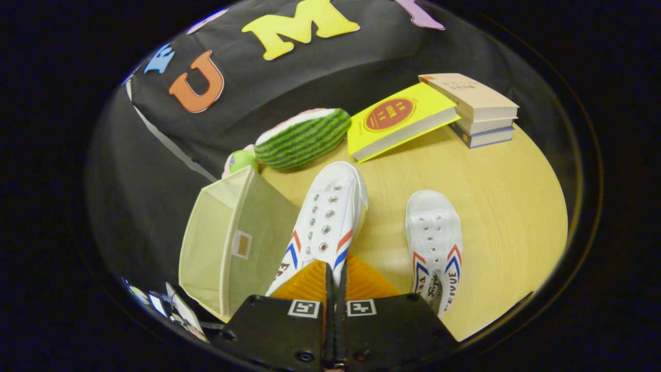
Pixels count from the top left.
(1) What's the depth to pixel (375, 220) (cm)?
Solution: Looks like 29.7 centimeters.
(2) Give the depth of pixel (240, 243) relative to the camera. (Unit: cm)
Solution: That's 18.5 centimeters.
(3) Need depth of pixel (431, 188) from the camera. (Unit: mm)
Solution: About 288 millimeters.
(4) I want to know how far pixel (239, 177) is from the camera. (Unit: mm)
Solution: Roughly 272 millimeters.
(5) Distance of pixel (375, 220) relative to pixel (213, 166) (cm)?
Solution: roughly 96.5 centimeters
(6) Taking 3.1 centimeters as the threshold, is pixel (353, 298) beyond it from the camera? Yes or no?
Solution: yes
